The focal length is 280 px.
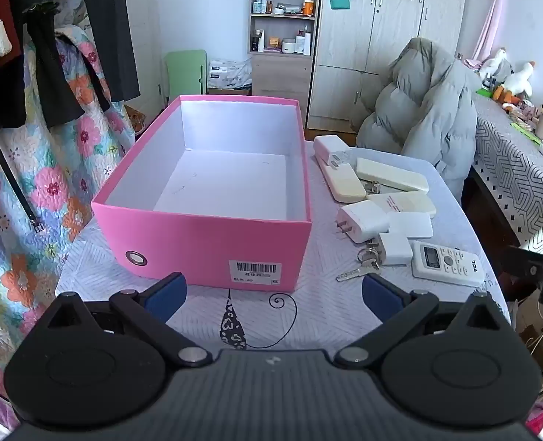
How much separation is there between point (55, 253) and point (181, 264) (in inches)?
33.61

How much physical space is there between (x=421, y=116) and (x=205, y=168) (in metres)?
0.76

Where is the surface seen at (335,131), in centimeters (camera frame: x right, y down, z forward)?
(51.6, -72.0, 212.6)

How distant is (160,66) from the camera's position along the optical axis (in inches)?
80.05

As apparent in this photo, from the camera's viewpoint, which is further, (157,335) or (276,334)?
(276,334)

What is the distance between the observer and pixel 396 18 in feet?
4.67

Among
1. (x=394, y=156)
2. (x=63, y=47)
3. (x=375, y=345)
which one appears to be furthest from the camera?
(x=63, y=47)

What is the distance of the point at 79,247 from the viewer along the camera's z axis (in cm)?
30.6

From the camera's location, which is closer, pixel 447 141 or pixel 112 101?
pixel 447 141

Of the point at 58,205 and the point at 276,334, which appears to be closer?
the point at 276,334

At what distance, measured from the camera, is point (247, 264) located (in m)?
0.26

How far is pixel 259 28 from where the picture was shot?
1744 mm

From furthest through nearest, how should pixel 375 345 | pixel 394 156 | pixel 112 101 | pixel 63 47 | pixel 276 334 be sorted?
pixel 112 101 → pixel 63 47 → pixel 394 156 → pixel 276 334 → pixel 375 345

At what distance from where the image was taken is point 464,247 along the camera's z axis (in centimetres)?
35.3

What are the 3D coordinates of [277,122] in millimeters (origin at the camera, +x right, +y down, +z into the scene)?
(11, -166, 448)

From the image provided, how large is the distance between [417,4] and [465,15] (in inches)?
18.22

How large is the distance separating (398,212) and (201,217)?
11.48 inches

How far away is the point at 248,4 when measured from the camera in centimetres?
152.8

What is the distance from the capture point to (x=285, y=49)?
5.770ft

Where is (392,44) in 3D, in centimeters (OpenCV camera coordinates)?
(88.1, -127.6, 157.4)

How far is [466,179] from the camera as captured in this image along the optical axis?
93.2 centimetres

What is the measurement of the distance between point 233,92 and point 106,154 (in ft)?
4.45

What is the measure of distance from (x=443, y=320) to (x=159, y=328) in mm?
93
